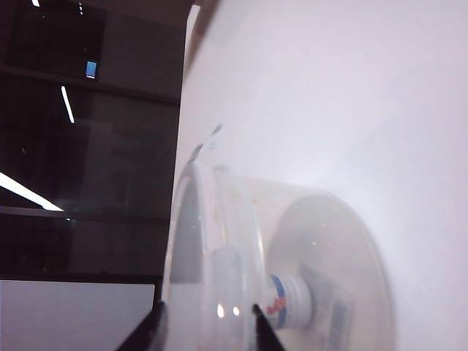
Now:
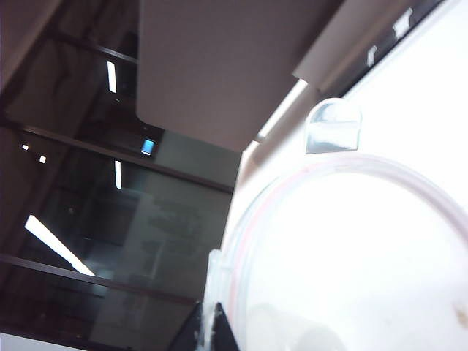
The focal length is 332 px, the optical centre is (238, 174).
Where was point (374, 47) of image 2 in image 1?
out of view
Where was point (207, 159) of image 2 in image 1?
[159, 72]
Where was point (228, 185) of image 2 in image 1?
hidden
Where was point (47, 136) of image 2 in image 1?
out of view
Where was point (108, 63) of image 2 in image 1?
out of view
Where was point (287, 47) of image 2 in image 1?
out of view
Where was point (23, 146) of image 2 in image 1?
out of view
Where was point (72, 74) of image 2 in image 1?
out of view
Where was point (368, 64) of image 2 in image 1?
out of view
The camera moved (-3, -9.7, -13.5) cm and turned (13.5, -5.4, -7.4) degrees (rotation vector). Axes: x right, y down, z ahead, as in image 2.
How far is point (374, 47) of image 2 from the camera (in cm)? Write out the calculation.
Match in image 1: out of view, so can't triangulate
Depth by eye ~ 44.6 cm
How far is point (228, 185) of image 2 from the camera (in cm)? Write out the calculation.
Match in image 1: hidden, so can't triangulate
Depth by eye ~ 312.2 cm
